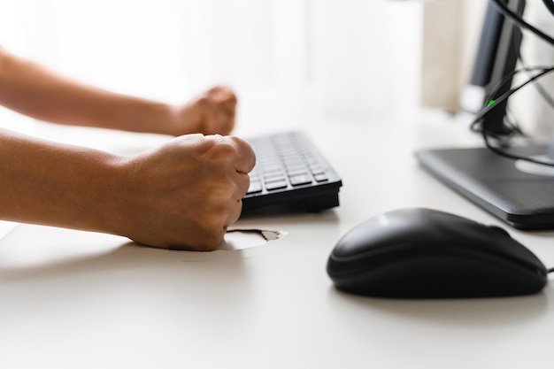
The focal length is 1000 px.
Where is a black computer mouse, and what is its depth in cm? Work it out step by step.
Pixel: (433, 257)
Endpoints: (332, 252), (544, 266)
Apparent size = sqrt((544 - 332)**2 + (266 - 252)**2) = 212 px
True size ~ 10.8 cm
Depth = focal length * true size / apparent size = 1000 * 10.8 / 212 = 50.9 cm
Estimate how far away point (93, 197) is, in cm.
58.9
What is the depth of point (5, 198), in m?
0.58
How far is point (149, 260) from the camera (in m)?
0.59
